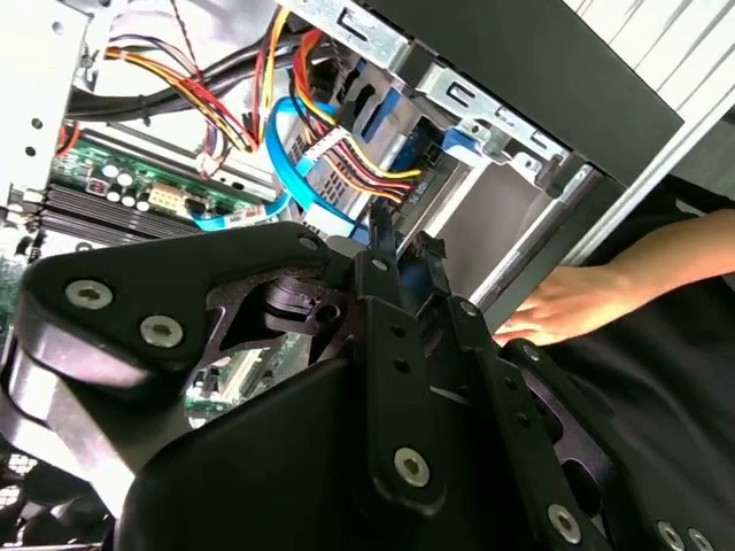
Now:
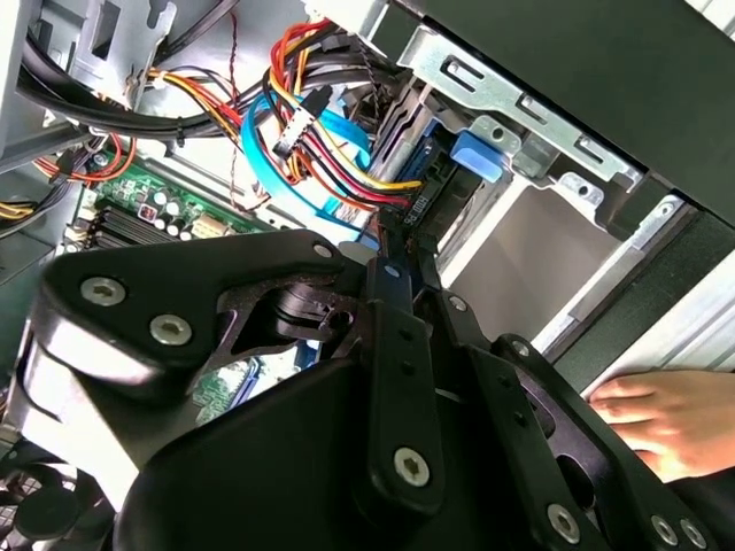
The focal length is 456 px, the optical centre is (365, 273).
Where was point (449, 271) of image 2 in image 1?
[433, 229]
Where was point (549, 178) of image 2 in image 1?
[505, 155]
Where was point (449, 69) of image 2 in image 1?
[452, 92]
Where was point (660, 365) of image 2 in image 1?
hidden
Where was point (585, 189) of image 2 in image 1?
[529, 163]
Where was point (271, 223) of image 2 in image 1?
[223, 181]
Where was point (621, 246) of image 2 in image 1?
[553, 201]
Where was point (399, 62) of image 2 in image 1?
[416, 88]
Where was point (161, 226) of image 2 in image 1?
[115, 199]
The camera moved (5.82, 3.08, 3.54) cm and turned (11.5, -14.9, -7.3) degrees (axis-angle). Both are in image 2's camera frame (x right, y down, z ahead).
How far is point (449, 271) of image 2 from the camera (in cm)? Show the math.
In image 1: (433, 229)
Lens distortion: small
With the camera's turn undone = (433, 229) rotated by (-11.5, 14.9, 7.3) degrees = (562, 339)
Shift in x = 562 − 449 = 113 px
Pixels from centre = 562 − 365 = 197 px
Depth = (focal length × move right − pixels from centre × move ahead) / shift = (456 × 5.82 − 197 × 3.54) / 113 = (2653.92 − 697.38) / 113 = 1956.54 / 113 = 17.3 cm
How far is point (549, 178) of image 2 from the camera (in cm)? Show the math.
In image 1: (505, 155)
Lens distortion: small
With the camera's turn undone = (505, 155) rotated by (-11.5, 14.9, 7.3) degrees = (653, 269)
Shift in x = 653 − 549 = 104 px
Pixels from centre = 653 − 365 = 288 px
Depth = (focal length × move right − pixels from centre × move ahead) / shift = (456 × 5.82 − 288 × 3.54) / 104 = (2653.92 − 1019.52) / 104 = 1634.4 / 104 = 15.7 cm
